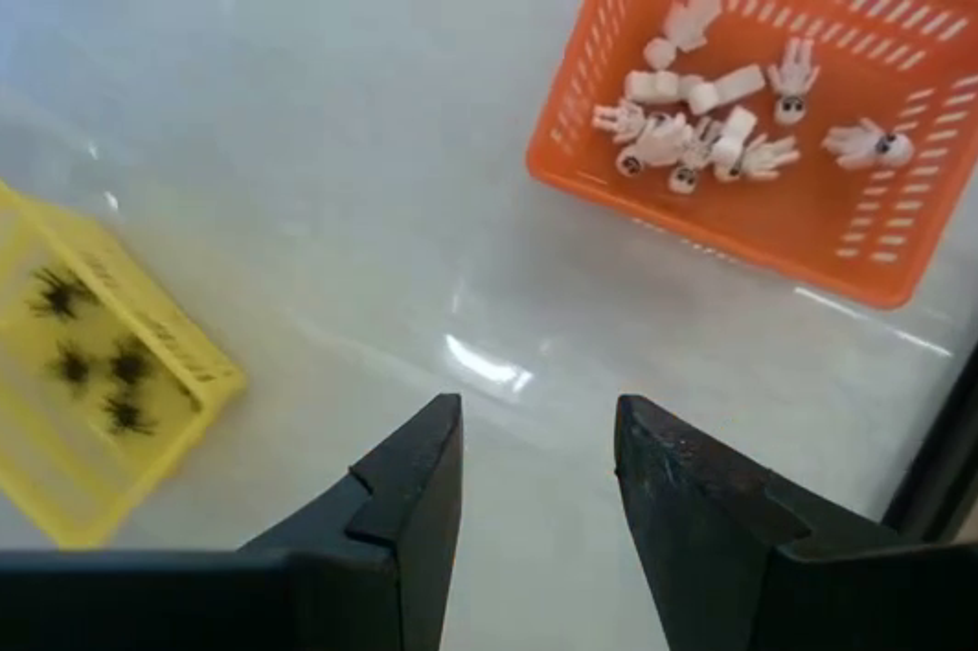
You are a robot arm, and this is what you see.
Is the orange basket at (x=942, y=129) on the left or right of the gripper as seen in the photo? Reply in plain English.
From the hand's current position, the orange basket at (x=942, y=129) is to the right.
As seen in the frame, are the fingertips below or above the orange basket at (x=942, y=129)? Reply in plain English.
In the frame, the fingertips are below the orange basket at (x=942, y=129).
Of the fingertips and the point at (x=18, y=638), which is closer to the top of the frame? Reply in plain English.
The fingertips are nearer the top of the frame than the point at (x=18, y=638).
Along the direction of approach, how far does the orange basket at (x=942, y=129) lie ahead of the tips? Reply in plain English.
In the gripper's forward direction, the gap from the tips to the orange basket at (x=942, y=129) measures 0.144 m.
